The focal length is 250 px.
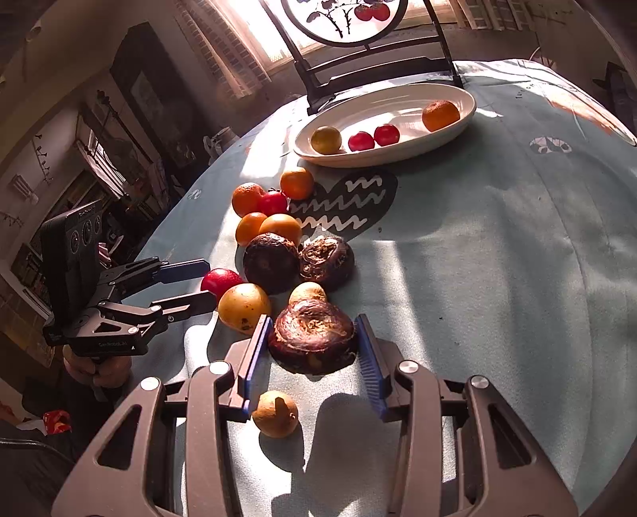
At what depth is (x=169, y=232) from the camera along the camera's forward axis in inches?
17.03

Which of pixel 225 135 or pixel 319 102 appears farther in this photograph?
pixel 225 135

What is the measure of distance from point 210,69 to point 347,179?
51.06 inches

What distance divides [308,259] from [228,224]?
0.186m

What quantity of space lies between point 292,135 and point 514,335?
1.605 ft

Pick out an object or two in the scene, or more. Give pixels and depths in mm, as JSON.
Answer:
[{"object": "dark brown wrinkled fruit", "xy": [313, 336], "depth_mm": 102}]

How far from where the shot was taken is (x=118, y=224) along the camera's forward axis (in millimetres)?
2904

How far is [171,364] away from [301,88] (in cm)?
134.7

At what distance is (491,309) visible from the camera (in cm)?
10.9

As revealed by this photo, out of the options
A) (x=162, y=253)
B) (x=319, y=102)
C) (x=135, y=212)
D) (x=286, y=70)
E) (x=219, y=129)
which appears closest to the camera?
(x=162, y=253)

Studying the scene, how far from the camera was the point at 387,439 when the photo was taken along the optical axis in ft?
0.305

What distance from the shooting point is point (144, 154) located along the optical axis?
1.708 m

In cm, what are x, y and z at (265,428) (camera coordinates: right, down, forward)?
(-2.7, 9.2, 10.8)

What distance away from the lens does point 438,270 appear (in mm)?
144

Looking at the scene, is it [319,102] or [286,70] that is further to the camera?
[286,70]

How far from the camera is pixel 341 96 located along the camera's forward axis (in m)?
0.544

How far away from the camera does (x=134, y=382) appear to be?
0.196 m

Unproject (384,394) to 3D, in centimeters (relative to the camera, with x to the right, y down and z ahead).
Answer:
(2.2, 4.3, 6.8)
